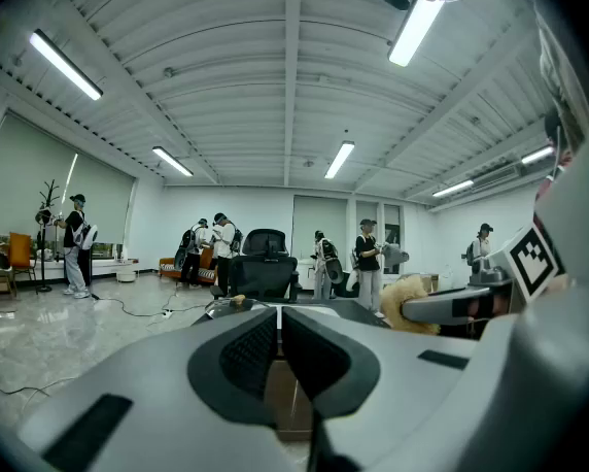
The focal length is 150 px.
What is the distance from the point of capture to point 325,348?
0.214ft

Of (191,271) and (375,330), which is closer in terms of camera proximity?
(375,330)

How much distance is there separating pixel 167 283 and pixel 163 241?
1.653 metres

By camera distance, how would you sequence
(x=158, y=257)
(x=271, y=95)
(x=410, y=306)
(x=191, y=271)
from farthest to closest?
(x=158, y=257) > (x=191, y=271) > (x=271, y=95) > (x=410, y=306)

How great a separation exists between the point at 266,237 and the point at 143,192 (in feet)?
15.072

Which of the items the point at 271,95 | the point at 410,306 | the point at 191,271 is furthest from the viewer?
the point at 191,271

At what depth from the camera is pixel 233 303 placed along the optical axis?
28.28 inches

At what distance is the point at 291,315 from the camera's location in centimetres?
9.8

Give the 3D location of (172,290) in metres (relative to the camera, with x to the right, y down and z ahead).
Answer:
(-2.511, 1.166, 2.592)

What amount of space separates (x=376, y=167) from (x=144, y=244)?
6.304 m

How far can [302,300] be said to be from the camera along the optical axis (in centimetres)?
93.7

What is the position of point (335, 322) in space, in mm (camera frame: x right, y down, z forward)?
(25, 51, 85)

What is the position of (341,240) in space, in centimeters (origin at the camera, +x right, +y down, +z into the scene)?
(133.4, 13.5, 436.2)

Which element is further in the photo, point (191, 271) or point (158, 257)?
point (158, 257)

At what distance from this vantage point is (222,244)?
8.827ft

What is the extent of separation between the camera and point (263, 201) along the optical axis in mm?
4222

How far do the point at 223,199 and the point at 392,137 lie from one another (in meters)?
4.243

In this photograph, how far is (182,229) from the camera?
389.5 cm

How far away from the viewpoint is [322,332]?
7.1cm

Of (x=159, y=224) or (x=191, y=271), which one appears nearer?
(x=191, y=271)

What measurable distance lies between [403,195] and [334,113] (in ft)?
11.809

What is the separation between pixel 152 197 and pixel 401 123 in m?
6.037

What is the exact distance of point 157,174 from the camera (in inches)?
134.72
